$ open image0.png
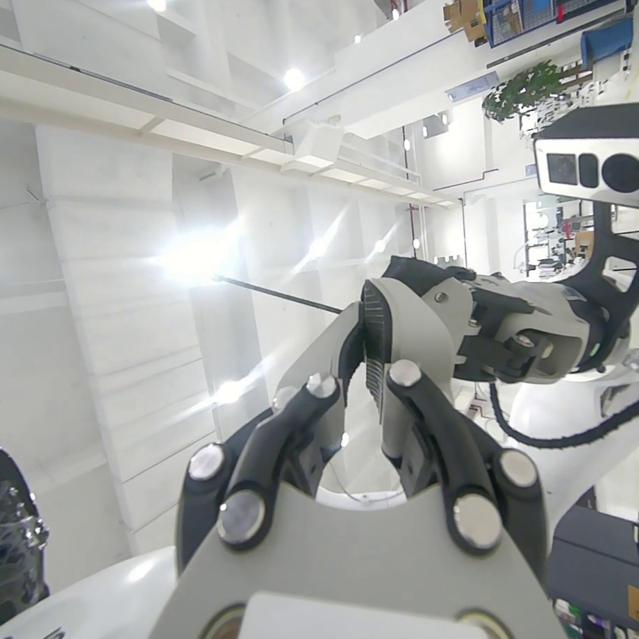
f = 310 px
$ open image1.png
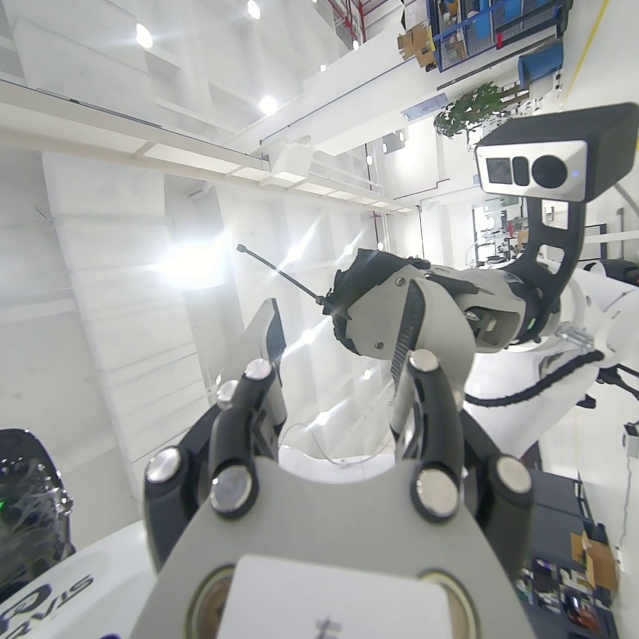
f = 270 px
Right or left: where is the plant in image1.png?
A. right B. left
A
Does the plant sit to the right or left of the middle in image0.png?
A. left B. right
B
